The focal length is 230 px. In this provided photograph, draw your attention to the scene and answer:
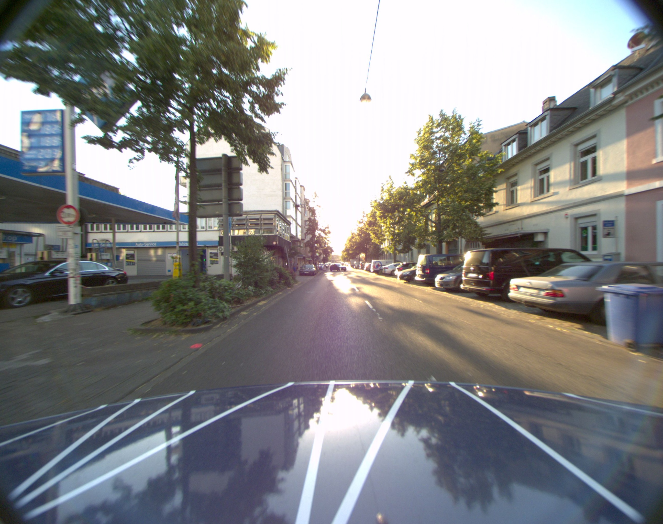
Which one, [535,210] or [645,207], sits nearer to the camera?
[645,207]

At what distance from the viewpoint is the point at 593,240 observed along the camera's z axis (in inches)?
496

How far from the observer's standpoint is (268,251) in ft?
89.2

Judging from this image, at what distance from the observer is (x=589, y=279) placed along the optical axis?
6481 mm

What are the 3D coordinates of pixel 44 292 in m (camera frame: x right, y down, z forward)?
(-9.61, 0.91, 7.75)

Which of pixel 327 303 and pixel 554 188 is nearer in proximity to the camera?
pixel 327 303

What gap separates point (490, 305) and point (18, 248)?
1056 inches

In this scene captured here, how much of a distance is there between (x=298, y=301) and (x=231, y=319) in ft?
12.8

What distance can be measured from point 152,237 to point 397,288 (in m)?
27.1

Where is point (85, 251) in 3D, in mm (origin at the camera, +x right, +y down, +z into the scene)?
(-27049, -1421, 25418)

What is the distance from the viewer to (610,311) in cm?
412

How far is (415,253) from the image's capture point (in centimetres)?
3585

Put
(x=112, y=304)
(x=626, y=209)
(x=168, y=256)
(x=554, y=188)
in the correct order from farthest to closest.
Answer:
(x=168, y=256)
(x=554, y=188)
(x=626, y=209)
(x=112, y=304)

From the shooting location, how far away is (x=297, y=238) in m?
41.7

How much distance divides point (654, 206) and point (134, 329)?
1792 cm

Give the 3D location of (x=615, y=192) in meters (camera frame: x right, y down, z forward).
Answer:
(12.34, -3.16, 10.18)

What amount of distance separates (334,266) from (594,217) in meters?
35.6

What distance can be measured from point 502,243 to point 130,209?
23158mm

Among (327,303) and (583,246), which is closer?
(327,303)

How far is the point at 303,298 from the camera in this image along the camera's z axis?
430 inches

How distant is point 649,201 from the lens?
9.05 metres

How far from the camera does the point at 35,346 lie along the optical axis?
15.5ft

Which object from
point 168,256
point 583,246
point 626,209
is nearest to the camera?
point 626,209
